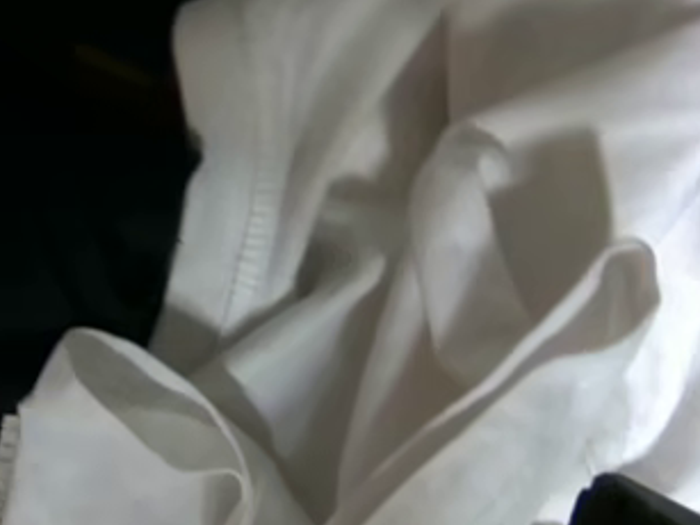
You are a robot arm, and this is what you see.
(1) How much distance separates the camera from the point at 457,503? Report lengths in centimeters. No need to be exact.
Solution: 15 cm
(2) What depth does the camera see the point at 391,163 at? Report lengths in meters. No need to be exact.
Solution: 0.17 m
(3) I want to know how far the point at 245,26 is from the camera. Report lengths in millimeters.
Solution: 142 mm
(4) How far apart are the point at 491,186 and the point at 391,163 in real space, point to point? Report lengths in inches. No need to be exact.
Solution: 1 in
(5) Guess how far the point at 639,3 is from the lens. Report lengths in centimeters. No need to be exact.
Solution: 16 cm
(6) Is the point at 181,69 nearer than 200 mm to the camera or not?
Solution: yes
